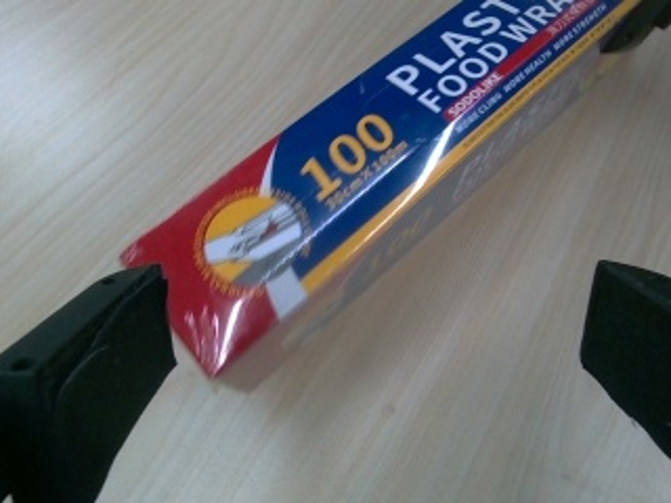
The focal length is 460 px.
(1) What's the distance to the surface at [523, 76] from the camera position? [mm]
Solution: 168
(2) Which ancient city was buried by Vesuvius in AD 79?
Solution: Pompeii
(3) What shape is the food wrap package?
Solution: It is a long, narrow rectangular box.
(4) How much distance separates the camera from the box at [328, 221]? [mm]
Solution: 150
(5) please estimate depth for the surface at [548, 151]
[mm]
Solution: 284
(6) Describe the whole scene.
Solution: A long red, blue and yellow box of plastic food wrap lies diagonally on a light wood-grain surface. Two black gripper fingers reach in from the left and right edges, and another dark object is partly visible at the top right corner.
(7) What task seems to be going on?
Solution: The gripper seems to be positioned to pick up the package on the table.
